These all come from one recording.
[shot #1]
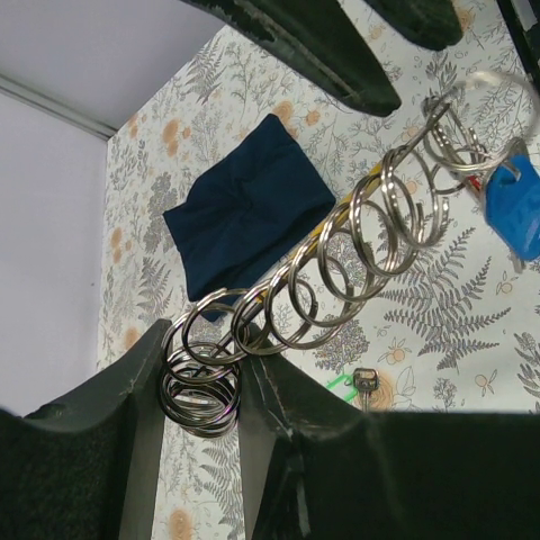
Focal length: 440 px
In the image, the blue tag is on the right.
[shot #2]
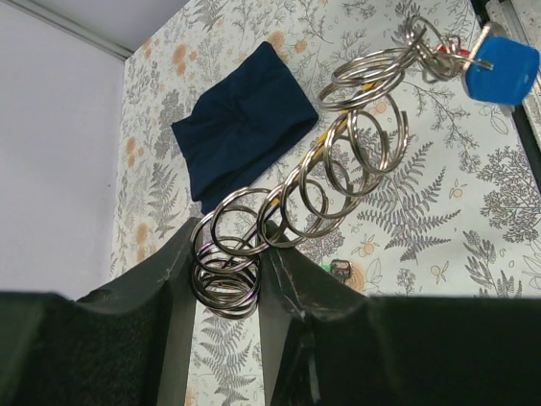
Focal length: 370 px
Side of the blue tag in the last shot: right.
